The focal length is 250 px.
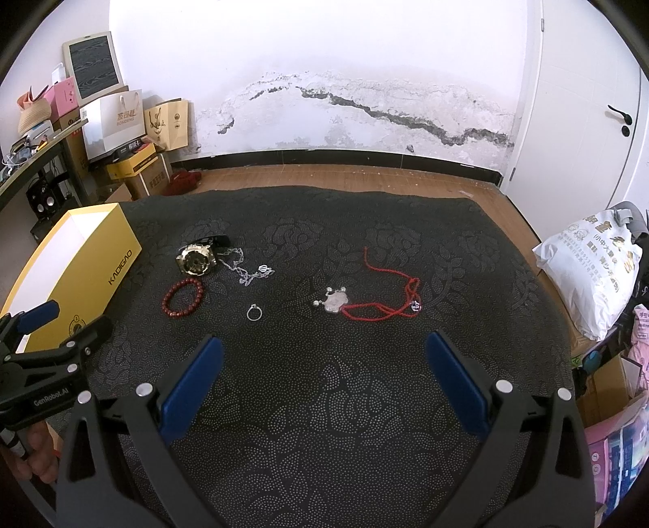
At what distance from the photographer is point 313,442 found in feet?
0.64

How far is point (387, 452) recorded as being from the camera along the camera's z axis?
187 millimetres

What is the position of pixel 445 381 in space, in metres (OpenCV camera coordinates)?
(0.049, 0.048, 0.087)

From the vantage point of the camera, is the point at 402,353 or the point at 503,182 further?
the point at 503,182

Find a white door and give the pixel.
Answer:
(600, 102)

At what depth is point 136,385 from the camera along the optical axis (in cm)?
21.4

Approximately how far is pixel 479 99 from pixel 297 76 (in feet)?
3.85

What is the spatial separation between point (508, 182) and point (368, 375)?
1.87 m

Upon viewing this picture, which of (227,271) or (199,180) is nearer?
(227,271)

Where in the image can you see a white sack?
(588, 264)

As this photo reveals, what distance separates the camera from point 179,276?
0.33 meters

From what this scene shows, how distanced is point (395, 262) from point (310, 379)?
0.21 m

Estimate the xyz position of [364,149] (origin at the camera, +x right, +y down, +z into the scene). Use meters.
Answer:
(0.250, -0.768, 1.494)

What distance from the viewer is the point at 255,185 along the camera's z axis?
1396 mm

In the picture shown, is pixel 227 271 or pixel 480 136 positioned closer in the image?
pixel 227 271

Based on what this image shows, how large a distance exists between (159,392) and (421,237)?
410 mm

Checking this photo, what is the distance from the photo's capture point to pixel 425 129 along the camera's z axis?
4.422ft

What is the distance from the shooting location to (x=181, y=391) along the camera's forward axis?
0.219 feet

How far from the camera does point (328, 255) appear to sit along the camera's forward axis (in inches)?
14.35
